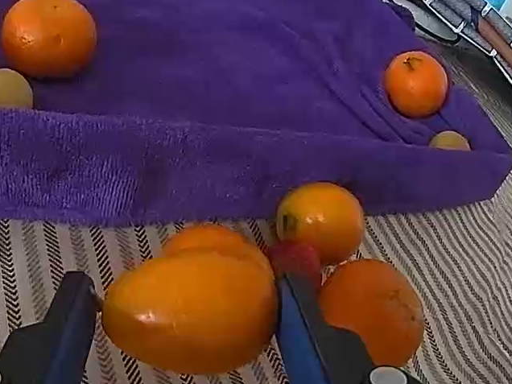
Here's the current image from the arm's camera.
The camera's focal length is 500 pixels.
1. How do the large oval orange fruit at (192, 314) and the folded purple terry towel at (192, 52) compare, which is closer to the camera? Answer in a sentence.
Out of the large oval orange fruit at (192, 314) and the folded purple terry towel at (192, 52), closest to the camera is the large oval orange fruit.
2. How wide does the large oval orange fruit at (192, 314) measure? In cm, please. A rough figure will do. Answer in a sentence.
The breadth of the large oval orange fruit at (192, 314) is about 4 centimeters.
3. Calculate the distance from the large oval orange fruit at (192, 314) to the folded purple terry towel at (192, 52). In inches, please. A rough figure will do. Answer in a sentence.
The actual distance between the large oval orange fruit at (192, 314) and the folded purple terry towel at (192, 52) is close to 7 inches.
